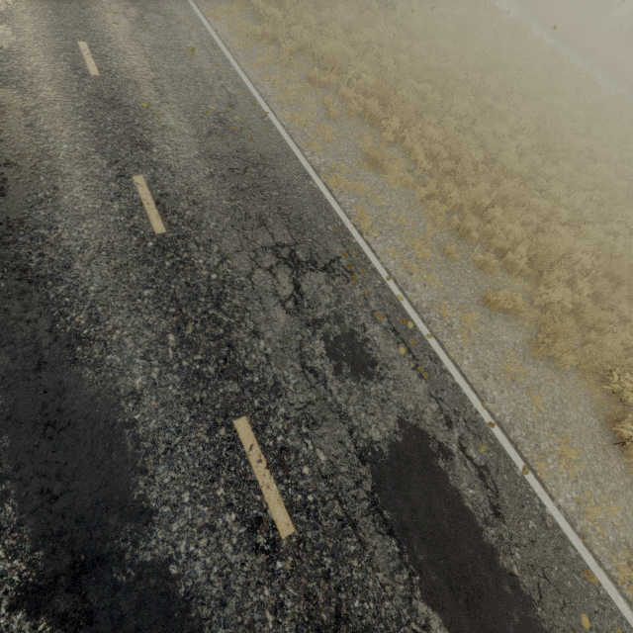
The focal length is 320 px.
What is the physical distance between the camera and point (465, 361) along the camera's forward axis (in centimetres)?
593

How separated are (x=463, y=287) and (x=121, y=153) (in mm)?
7520

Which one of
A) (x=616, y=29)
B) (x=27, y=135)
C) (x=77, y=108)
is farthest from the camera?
(x=616, y=29)

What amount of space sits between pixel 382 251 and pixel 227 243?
127 inches

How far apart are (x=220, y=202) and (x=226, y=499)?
16.7 ft

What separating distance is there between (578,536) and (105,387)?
703 cm

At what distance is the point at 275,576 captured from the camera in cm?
354

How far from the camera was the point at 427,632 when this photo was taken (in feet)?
11.8

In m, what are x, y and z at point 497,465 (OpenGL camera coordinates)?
(2.81, -2.30, -4.89)

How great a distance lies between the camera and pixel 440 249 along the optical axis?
739 cm

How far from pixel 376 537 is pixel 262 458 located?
1724mm

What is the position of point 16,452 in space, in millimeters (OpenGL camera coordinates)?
(-3421, -1550, -3607)

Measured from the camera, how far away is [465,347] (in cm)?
610

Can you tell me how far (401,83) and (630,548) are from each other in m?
13.1

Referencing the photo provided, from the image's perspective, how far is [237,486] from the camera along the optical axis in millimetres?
3887

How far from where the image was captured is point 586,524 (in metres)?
4.87

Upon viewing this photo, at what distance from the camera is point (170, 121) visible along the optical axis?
23.1 ft

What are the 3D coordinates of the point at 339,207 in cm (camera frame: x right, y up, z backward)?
(52, 245, -710)

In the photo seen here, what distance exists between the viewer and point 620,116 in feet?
47.7

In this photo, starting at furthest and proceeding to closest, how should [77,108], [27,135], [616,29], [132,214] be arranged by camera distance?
[616,29] → [77,108] → [27,135] → [132,214]

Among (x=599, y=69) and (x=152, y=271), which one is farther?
(x=599, y=69)

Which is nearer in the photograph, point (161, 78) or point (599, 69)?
point (161, 78)
